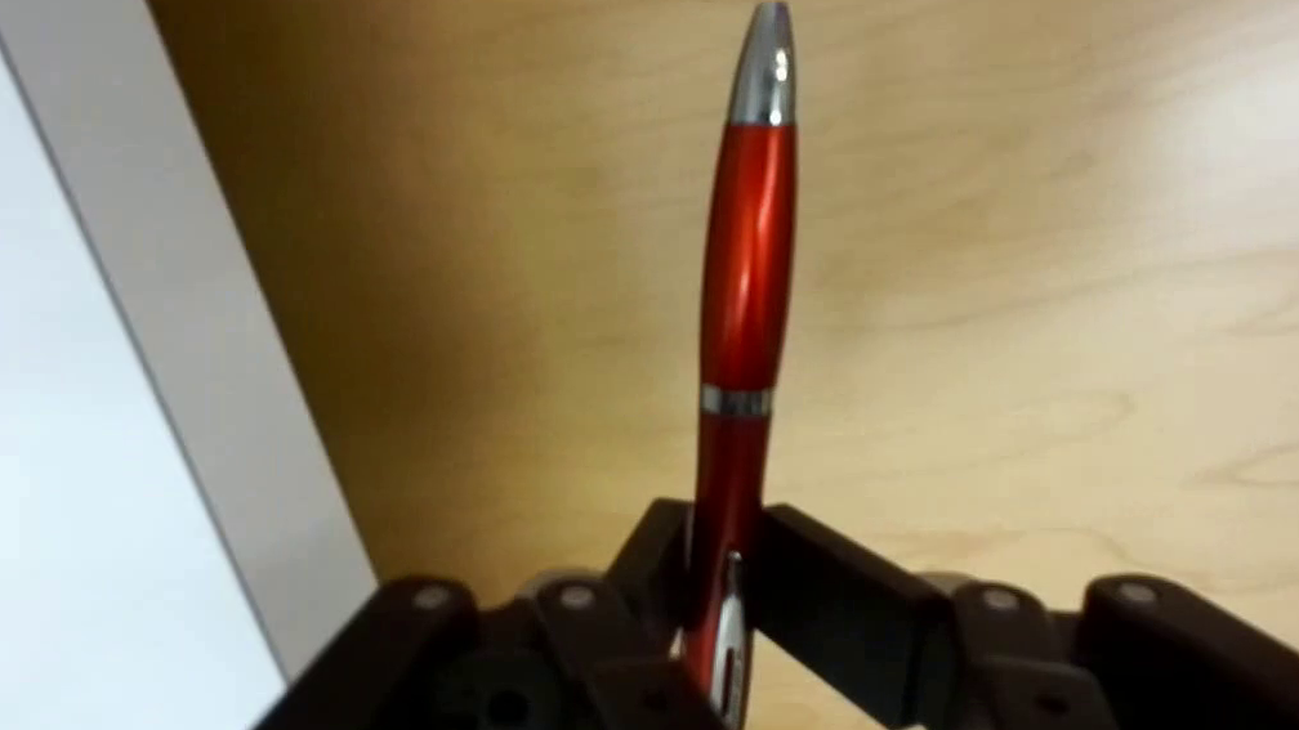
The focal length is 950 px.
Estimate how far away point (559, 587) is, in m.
0.13
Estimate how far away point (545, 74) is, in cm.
27.2
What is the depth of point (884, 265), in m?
0.26
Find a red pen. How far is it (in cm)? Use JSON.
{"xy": [755, 186], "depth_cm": 13.3}
